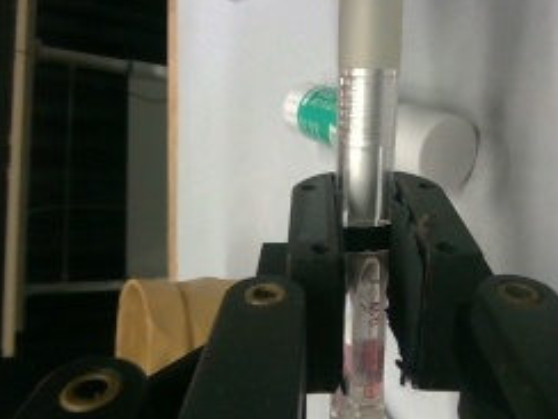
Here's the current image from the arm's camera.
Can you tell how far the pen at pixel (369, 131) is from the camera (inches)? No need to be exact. 3 in
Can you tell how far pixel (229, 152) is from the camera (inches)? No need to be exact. 14 in
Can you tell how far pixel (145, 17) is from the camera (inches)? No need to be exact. 88 in
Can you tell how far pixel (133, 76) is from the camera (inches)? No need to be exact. 71 in
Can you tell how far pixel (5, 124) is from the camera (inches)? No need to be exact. 49 in
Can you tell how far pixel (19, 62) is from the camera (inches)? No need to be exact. 51 in
